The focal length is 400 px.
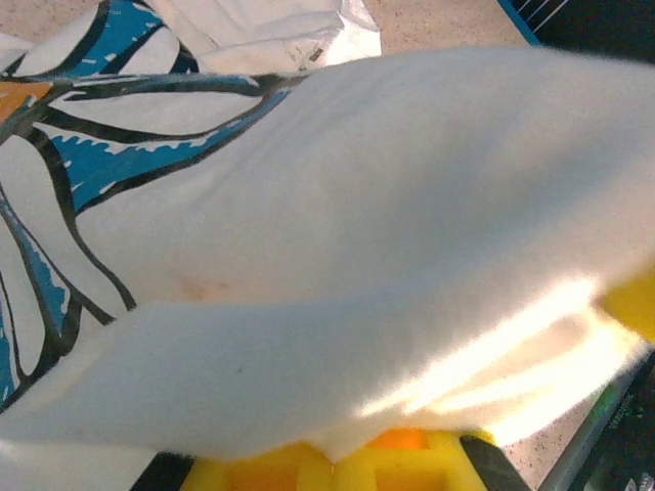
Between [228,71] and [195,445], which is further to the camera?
[228,71]

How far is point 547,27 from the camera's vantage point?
1.770ft

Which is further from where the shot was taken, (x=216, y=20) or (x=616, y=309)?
(x=216, y=20)

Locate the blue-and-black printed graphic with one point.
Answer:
(114, 165)

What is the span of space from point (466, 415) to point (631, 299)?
3.2cm

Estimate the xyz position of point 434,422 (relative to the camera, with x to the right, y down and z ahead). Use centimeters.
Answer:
(1.7, 2.9, 6.4)

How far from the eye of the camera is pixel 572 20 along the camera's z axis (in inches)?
20.33

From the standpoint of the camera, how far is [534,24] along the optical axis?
21.61 inches

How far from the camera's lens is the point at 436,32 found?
0.45 m

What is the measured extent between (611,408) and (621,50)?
42.9cm

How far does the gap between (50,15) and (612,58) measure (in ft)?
1.99

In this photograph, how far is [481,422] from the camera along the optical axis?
6.9cm

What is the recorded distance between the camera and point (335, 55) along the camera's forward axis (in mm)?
295

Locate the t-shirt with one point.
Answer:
(409,205)

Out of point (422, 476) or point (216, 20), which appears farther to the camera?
point (216, 20)

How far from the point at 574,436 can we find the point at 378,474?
35.0 cm

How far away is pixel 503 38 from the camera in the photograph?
1.649 feet

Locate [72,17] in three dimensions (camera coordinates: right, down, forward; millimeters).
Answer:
(-179, -160, 277)

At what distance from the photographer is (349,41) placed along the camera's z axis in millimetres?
315
